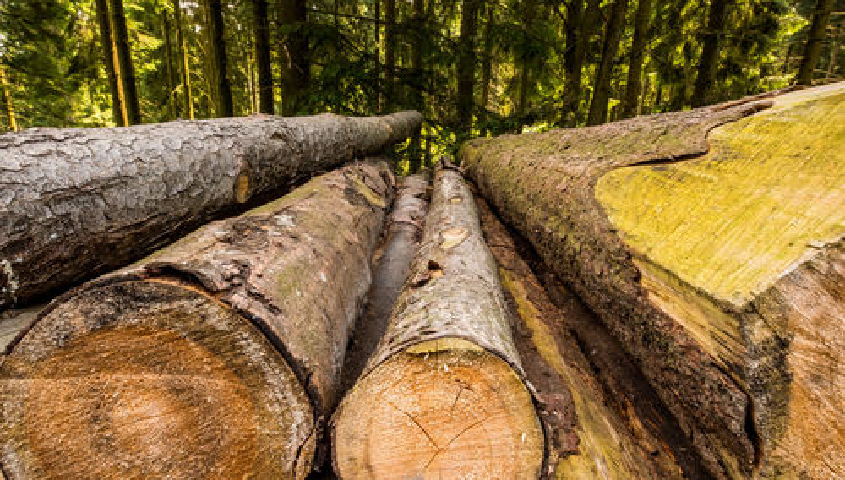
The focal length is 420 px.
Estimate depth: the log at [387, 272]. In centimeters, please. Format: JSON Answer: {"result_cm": 114.1}
